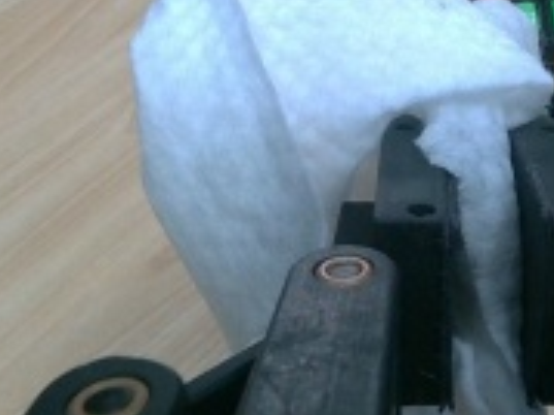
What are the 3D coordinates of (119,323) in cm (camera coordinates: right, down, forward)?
(-4.6, 3.5, 22.1)

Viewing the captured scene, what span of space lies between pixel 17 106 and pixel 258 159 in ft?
0.703

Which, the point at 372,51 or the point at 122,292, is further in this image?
the point at 122,292

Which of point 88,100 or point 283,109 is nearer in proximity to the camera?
point 283,109

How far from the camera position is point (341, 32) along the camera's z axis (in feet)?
0.309

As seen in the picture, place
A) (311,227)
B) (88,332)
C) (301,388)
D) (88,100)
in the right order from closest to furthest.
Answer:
(301,388)
(311,227)
(88,332)
(88,100)

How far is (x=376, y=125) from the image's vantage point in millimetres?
91

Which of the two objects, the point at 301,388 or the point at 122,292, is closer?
the point at 301,388

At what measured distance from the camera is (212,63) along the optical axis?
99mm

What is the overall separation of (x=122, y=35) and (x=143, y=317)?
0.443ft

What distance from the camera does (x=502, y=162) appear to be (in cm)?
8.7

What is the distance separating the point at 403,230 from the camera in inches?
2.91

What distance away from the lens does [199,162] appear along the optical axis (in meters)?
0.102

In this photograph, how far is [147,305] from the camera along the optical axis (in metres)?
0.221

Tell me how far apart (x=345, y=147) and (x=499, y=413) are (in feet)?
0.134

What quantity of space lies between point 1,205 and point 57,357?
66 mm

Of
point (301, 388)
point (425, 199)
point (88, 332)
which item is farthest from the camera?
point (88, 332)

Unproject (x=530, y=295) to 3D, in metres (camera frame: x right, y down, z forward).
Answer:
(0.031, 0.011, 0.080)

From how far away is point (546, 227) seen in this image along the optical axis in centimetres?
7.2

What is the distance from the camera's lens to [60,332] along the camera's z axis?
0.731 feet

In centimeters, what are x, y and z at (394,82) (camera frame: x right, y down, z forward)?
(1.6, -1.7, 9.0)

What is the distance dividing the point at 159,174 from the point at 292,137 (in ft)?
0.082
